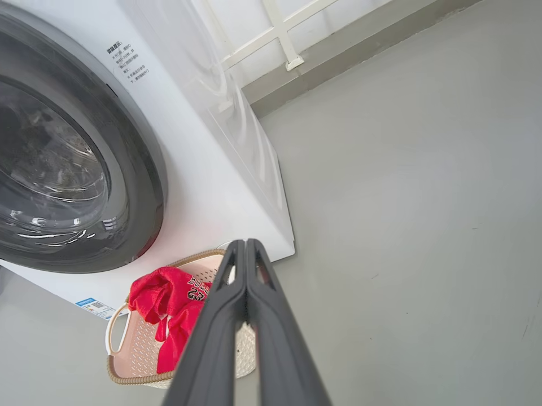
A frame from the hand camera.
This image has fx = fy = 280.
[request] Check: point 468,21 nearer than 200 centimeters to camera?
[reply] Yes.
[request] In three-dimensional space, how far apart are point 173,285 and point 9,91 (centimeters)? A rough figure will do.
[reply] 40
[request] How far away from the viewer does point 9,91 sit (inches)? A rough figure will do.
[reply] 13
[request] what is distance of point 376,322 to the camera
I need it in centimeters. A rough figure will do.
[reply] 48
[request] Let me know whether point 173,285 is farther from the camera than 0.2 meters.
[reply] Yes.
